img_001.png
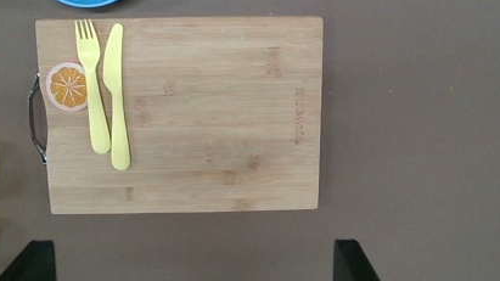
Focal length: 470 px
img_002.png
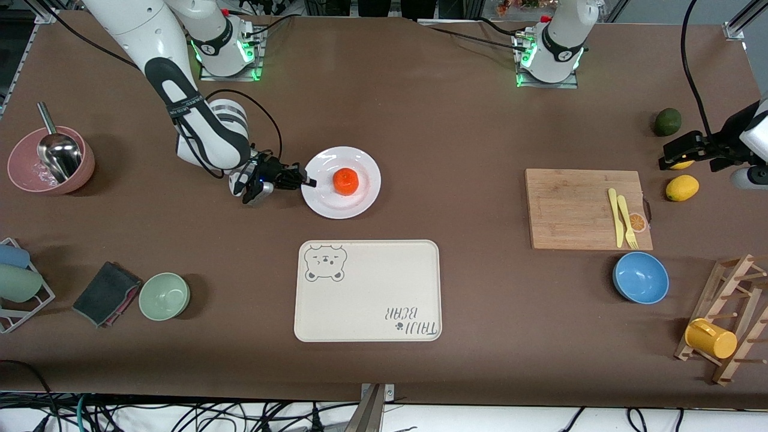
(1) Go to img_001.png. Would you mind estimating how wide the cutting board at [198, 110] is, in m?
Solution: About 0.323 meters.
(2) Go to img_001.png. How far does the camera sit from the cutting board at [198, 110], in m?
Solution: It's roughly 0.557 meters from the lens.
